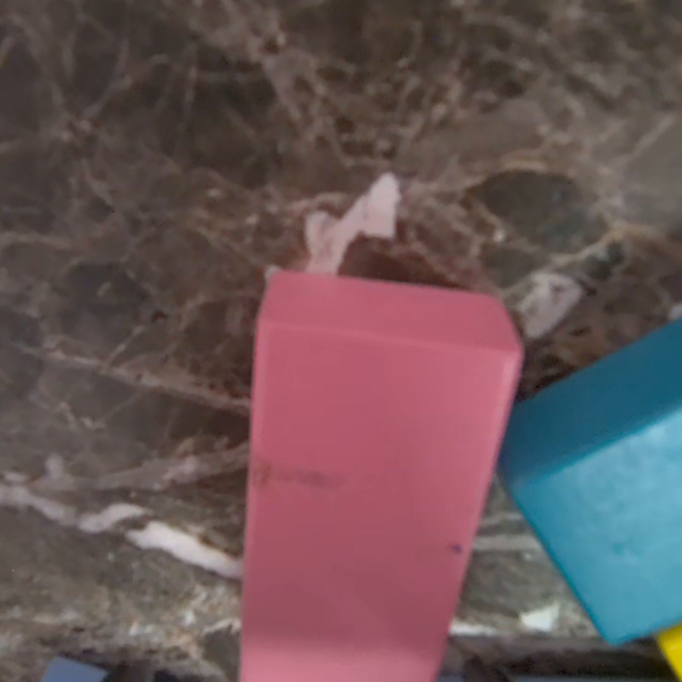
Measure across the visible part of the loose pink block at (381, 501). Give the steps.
True size ~ 2.8 cm
Endpoints: (249, 487), (480, 513)
Size in the image = sqrt((480 - 249)**2 + (513 - 487)**2) = 232 px
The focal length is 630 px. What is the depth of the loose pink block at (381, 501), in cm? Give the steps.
Depth = focal length * true size / size in the image = 630 * 2.8 / 232 = 7.6 cm
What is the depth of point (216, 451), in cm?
9.4
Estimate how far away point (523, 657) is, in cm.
10.7
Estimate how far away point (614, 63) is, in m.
0.067
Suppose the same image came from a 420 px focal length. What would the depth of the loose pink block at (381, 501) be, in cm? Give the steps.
Depth = focal length * true size / size in the image = 420 * 2.8 / 232 = 5.1 cm
